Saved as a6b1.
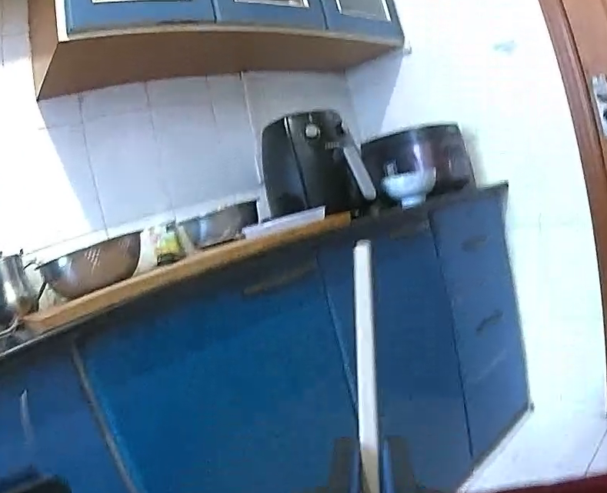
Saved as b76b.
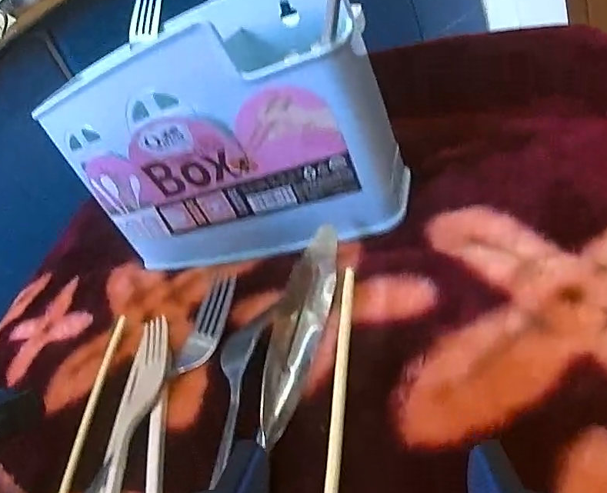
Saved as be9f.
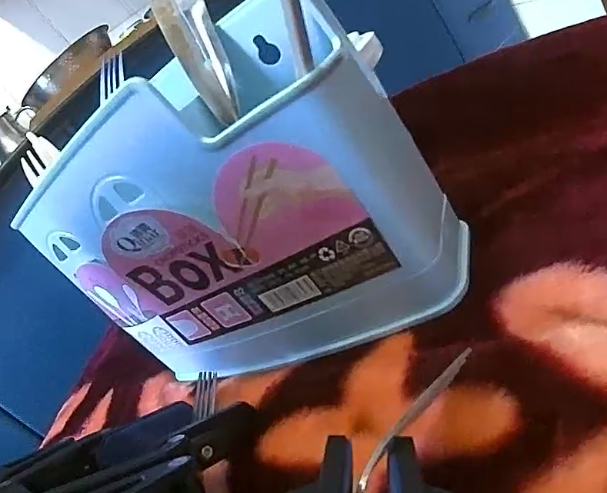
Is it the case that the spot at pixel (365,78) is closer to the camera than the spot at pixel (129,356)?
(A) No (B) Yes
B
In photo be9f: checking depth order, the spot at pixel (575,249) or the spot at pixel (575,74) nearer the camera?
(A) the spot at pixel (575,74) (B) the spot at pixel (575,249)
B
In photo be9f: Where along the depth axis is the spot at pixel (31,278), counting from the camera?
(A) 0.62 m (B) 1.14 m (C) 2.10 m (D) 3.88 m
A
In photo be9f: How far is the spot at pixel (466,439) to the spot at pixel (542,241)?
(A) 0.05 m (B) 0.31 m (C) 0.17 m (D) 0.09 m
D
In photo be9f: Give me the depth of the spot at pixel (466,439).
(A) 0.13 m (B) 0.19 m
A
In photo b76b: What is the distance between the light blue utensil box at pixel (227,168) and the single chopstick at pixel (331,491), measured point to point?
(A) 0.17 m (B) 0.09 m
A
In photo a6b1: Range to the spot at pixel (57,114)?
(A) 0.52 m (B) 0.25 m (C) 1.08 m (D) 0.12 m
C
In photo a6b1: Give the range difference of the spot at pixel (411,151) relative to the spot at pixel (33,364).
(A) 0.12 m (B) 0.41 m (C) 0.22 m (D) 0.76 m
D
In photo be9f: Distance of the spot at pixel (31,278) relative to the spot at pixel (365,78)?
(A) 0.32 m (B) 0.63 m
B
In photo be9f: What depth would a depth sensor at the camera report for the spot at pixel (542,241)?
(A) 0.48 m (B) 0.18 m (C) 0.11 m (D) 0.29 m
B
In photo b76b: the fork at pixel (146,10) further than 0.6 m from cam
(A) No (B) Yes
A
